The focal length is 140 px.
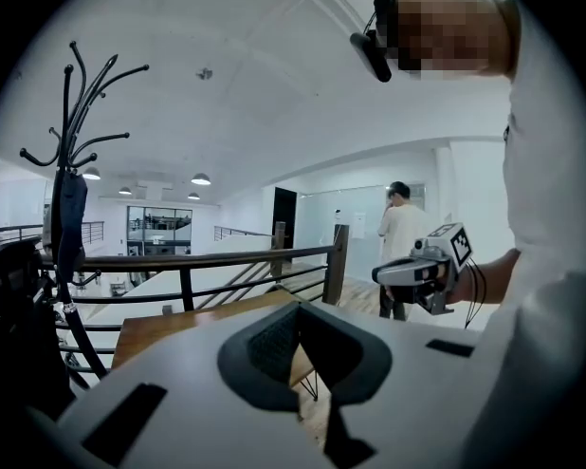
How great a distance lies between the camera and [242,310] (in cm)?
72.5

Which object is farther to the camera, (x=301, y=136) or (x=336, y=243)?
(x=301, y=136)

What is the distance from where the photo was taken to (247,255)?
919 mm

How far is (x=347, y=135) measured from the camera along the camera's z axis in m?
1.586

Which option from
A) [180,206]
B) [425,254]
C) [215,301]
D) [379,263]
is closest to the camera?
[425,254]

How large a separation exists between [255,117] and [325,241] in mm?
3678

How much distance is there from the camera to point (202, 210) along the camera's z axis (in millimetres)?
6052

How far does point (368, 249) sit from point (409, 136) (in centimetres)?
269.3

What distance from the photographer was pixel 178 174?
15.121 feet

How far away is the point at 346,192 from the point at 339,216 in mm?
723

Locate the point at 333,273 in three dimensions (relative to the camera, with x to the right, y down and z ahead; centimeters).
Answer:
(50.0, 49.1, 170.9)

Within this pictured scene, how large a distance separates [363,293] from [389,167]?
296.0 cm

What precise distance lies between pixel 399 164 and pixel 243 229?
4738 mm

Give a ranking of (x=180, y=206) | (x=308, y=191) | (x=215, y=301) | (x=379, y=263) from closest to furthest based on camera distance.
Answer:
1. (x=215, y=301)
2. (x=379, y=263)
3. (x=308, y=191)
4. (x=180, y=206)

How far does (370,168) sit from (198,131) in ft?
14.545

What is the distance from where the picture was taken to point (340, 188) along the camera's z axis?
3898mm

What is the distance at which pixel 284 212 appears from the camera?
443.8cm

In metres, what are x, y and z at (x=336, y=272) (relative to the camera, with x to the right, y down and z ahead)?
(0.550, 0.480, 1.753)

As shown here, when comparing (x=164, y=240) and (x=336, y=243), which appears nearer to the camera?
(x=336, y=243)

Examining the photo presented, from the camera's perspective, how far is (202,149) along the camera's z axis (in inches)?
135.79

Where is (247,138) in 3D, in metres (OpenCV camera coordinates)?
(-1.197, -2.500, 3.212)

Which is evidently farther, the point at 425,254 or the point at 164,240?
the point at 164,240

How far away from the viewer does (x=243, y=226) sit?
4540mm
